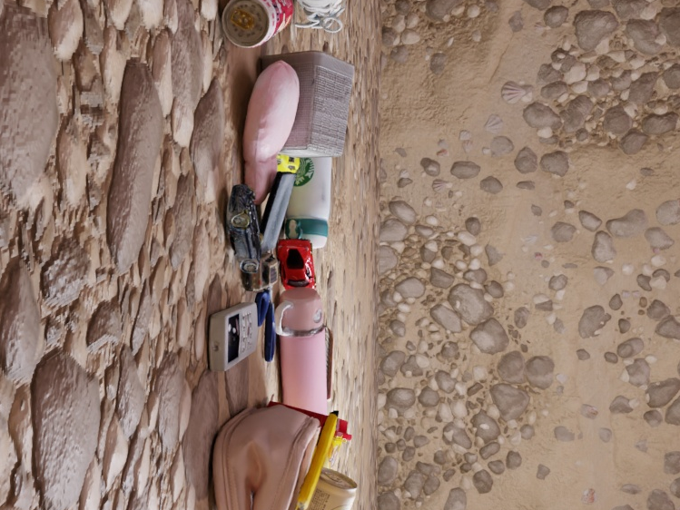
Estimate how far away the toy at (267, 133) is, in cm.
94.3
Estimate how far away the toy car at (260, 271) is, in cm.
98.5
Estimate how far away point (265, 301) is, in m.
1.068
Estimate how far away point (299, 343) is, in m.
1.147
